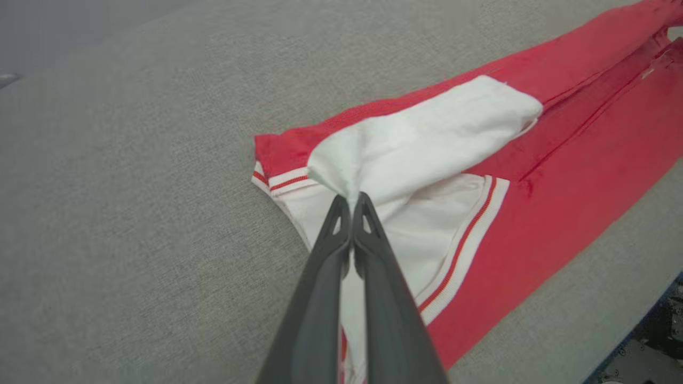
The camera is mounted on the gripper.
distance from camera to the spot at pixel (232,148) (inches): 8.0
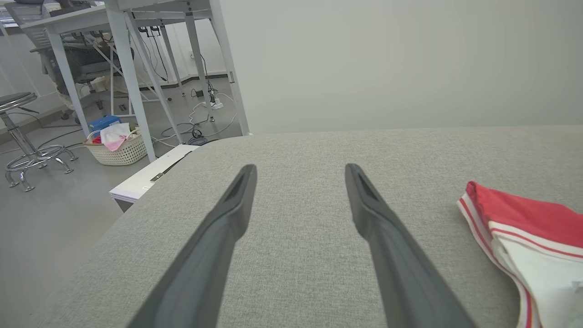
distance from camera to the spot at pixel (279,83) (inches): 27.4
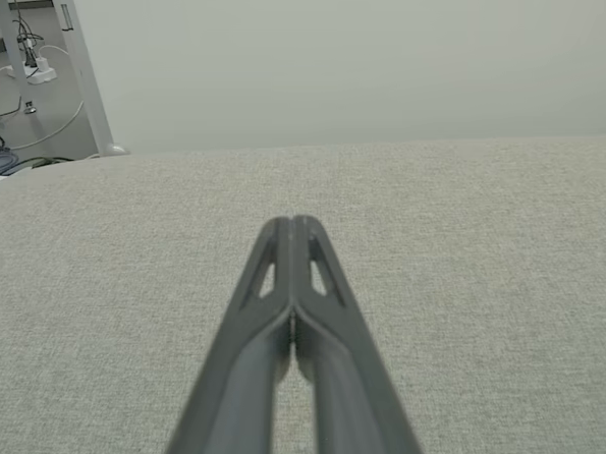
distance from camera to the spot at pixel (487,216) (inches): 14.3
